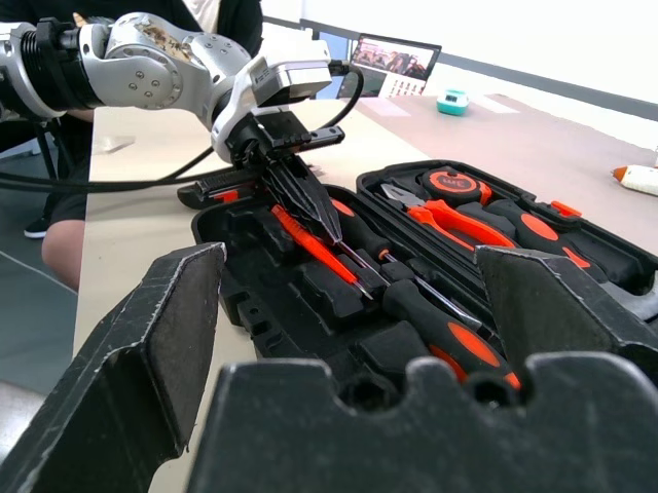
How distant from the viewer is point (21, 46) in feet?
0.896

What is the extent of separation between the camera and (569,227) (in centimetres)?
33.4

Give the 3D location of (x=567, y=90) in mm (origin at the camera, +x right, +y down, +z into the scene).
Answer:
(490, -312, 817)

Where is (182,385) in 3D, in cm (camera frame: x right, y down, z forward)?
(-2.5, 2.4, 7.0)

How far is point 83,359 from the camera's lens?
57 millimetres

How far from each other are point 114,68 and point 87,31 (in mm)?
29

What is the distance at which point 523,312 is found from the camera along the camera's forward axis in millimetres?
81

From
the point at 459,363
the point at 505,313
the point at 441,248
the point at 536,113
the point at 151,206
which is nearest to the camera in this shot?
the point at 505,313

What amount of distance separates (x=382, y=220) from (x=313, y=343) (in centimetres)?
12.9

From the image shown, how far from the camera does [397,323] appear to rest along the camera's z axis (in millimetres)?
242

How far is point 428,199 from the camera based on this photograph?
37.3 cm

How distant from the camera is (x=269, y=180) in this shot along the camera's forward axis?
11.98 inches

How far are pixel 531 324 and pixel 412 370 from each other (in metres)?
0.040

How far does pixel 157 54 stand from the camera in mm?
277

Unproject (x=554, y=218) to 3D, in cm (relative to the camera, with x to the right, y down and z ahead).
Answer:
(19.6, -2.2, 34.6)

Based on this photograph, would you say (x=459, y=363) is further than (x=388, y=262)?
No

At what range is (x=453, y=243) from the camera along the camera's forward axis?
0.971 feet

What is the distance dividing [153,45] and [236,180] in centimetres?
10.8

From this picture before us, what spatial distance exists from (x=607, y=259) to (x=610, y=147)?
0.429 m

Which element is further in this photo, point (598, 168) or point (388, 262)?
point (598, 168)

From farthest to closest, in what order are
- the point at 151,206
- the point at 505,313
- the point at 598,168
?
the point at 598,168 → the point at 151,206 → the point at 505,313

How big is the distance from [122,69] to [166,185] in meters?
0.133
